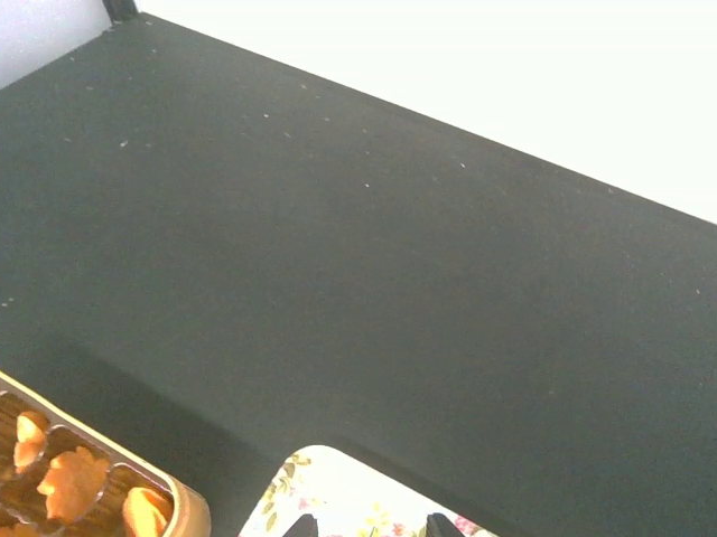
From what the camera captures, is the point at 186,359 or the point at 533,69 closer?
the point at 186,359

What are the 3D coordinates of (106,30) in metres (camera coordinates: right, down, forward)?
(-0.320, -0.303, 0.616)

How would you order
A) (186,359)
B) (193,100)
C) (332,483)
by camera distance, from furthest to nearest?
(193,100), (186,359), (332,483)

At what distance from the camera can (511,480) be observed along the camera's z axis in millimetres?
288

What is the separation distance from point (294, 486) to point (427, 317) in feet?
0.48

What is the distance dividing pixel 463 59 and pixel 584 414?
0.32 metres

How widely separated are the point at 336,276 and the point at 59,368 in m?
0.20

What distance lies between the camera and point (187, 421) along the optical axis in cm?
31.3

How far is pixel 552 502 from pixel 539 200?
0.817ft

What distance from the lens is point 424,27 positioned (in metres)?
0.45

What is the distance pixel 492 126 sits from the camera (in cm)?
48.0

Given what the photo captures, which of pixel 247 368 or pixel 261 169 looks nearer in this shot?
pixel 247 368

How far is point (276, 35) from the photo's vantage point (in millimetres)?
556

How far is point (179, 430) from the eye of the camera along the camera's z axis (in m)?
0.31

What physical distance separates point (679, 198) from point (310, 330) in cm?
34.3

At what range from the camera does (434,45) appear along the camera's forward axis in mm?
453

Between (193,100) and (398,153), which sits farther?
(193,100)

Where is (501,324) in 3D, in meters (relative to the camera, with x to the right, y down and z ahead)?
(0.104, 0.041, 0.351)

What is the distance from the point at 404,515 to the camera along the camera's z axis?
27.3cm

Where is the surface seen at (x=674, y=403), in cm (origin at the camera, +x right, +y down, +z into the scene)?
(20.9, 8.9, 31.4)

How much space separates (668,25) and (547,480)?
322mm

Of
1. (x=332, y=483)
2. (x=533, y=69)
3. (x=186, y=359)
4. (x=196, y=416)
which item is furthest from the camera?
(x=533, y=69)

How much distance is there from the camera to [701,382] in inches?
12.69
